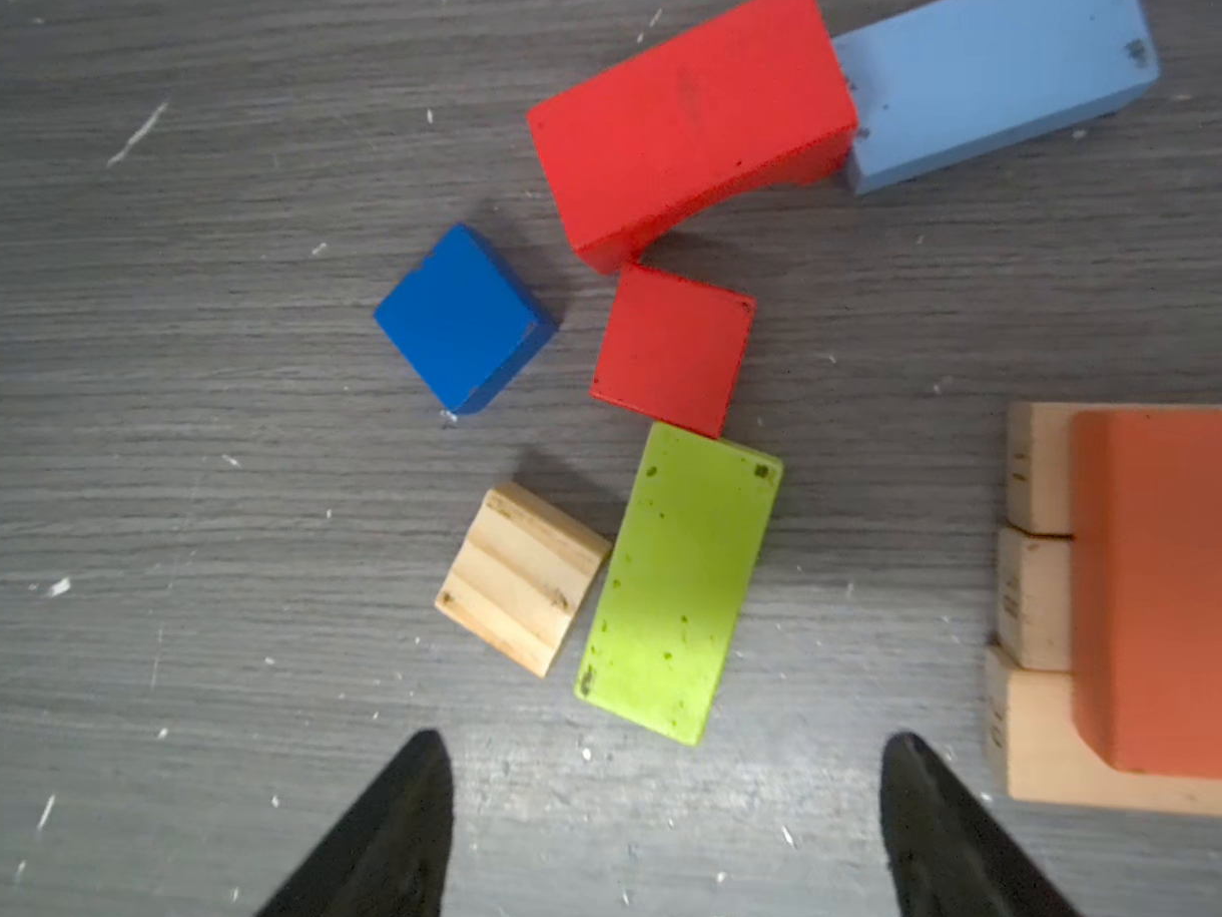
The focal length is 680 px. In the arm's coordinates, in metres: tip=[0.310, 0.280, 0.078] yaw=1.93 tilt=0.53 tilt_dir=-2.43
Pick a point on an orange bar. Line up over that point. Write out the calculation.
Orange bar: pixel (1182, 597)
Where the gripper would land: (717, 637)
Gap right in the image ≈ 0.083 m
Gap up in the image ≈ 0.015 m
Image right, in the arm's axes = (cos(yaw), sin(yaw)) = (cos(1.93), sin(1.93)) = (-0.352, 0.936)
Image up, in the arm's axes = (-sin(yaw), cos(yaw)) = (-0.936, -0.352)
Move = gap right · image right + gap up · image up = 0.083 · (-0.352, 0.936) + 0.015 · (-0.936, -0.352) = (-0.043, 0.072) m
New position = tip + move = (0.310, 0.280) + (-0.043, 0.072) = (0.267, 0.352) m
Length of the move = √((-0.043)² + 0.072²) = 0.084 m
Lined up to begin with (within 0.02 m)? 0.084 ≥ 0.02, so no
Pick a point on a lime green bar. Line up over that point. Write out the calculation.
Lime green bar: pixel (681, 587)
Where the gripper would land: (717, 637)
Gap right in the image ≈ -0.007 m
Gap up in the image ≈ 0.010 m
Image right, in the arm's axes = (cos(yaw), sin(yaw)) = (cos(1.93), sin(1.93)) = (-0.352, 0.936)
Image up, in the arm's axes = (-sin(yaw), cos(yaw)) = (-0.936, -0.352)
Move = gap right · image right + gap up · image up = -0.007 · (-0.352, 0.936) + 0.010 · (-0.936, -0.352) = (-0.007, -0.010) m
New position = tip + move = (0.310, 0.280) + (-0.007, -0.010) = (0.303, 0.270) m
Length of the move = √((-0.007)² + (-0.010)²) = 0.012 m
Lined up to begin with (within 0.02 m)? 0.012 < 0.02, so yes
